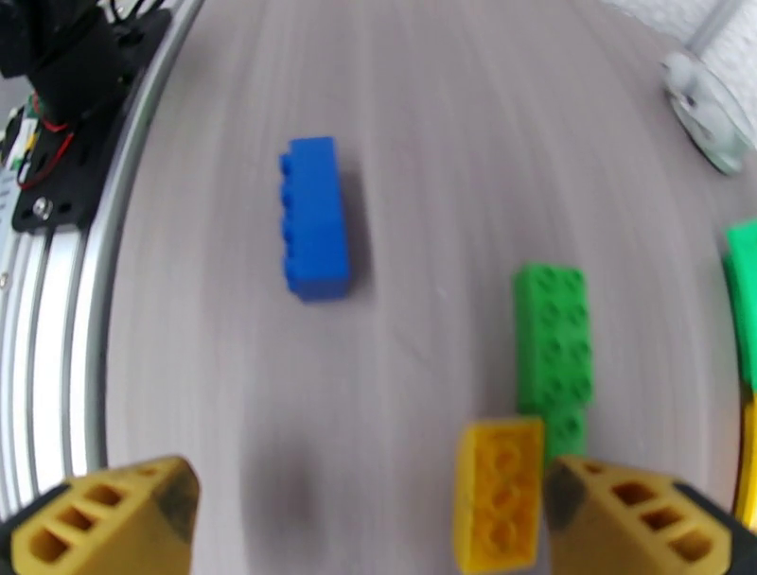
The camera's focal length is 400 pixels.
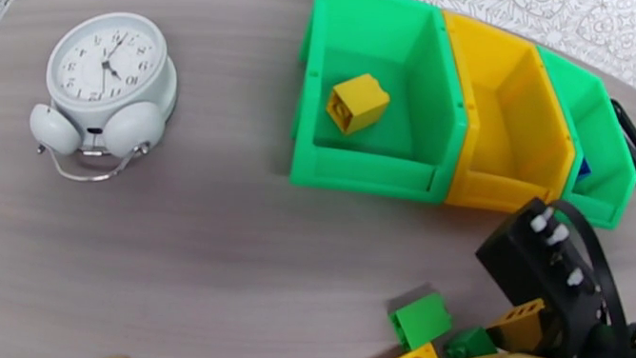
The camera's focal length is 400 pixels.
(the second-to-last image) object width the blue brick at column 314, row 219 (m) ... 0.024
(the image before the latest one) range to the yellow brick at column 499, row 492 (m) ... 0.131
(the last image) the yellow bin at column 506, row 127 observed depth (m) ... 0.385
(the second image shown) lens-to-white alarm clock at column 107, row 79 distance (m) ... 0.265
